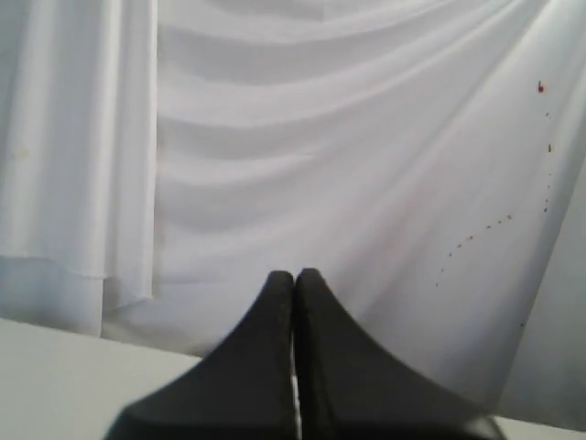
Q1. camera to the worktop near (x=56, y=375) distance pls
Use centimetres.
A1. 62.5 cm.

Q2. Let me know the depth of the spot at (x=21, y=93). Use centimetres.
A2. 78.4 cm.

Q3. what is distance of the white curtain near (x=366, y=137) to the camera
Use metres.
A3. 0.878 m.

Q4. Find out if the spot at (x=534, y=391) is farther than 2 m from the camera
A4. No.

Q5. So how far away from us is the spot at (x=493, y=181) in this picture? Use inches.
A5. 35.1 in.

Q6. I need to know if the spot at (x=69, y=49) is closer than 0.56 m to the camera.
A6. No.

